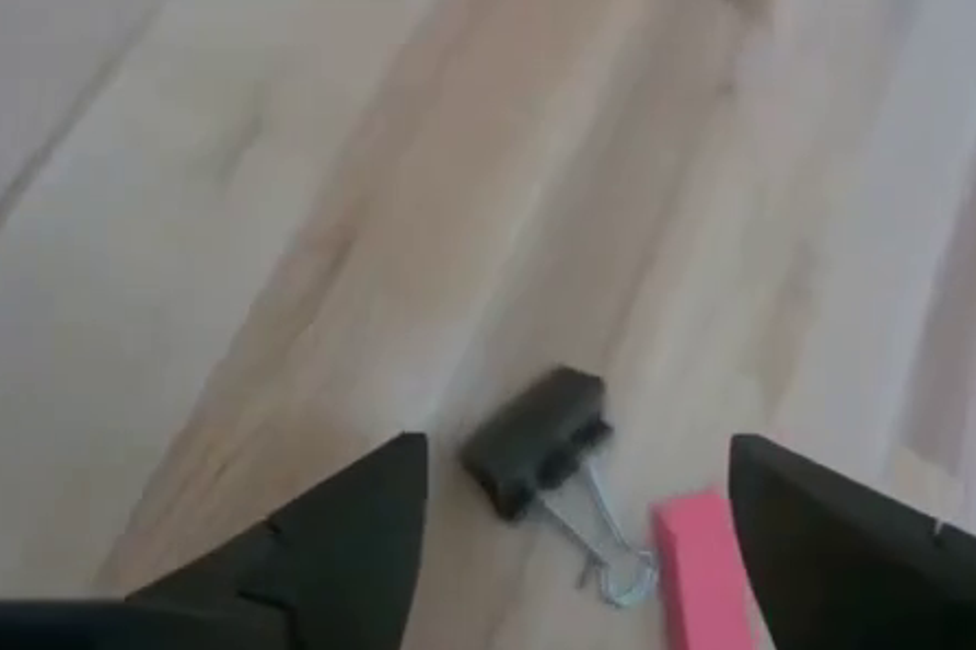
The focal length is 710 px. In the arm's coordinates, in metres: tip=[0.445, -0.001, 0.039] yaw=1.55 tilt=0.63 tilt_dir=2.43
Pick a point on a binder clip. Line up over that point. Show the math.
Binder clip: pixel (539, 436)
Spot straight below the gripper: (461, 441)
Error right in the image ≈ 0.016 m
Error up in the image ≈ 0.001 m
Image right, in the arm's axes = (cos(yaw), sin(yaw)) = (cos(1.55), sin(1.55)) = (0.021, 1.000)
Image up, in the arm's axes = (-sin(yaw), cos(yaw)) = (-1.000, 0.021)
Move = error right × image right + error up × image up = 0.016 × (0.021, 1.000) + 0.001 × (-1.000, 0.021) = (-0.001, 0.016) m
Goal = tip + move = (0.445, -0.001) + (-0.001, 0.016) = (0.444, 0.015) m
Distance to move = √((-0.001)² + 0.016²) = 0.016 m
Lined up before the move (within 0.02 m)? 0.016 < 0.02, so yes
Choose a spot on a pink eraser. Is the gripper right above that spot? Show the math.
Pink eraser: pixel (705, 570)
Spot straight below the gripper: (461, 441)
Error right in the image ≈ 0.065 m
Error up in the image ≈ -0.033 m
Image right, in the arm's axes = (cos(yaw), sin(yaw)) = (cos(1.55), sin(1.55)) = (0.021, 1.000)
Image up, in the arm's axes = (-sin(yaw), cos(yaw)) = (-1.000, 0.021)
Move = error right × image right + error up × image up = 0.065 × (0.021, 1.000) + (-0.033) × (-1.000, 0.021) = (0.034, 0.064) m
Goal = tip + move = (0.445, -0.001) + (0.034, 0.064) = (0.479, 0.063) m
Distance to move = √(0.034² + 0.064²) = 0.072 m
Lined up (within 0.02 m)? 0.072 ≥ 0.02, so no
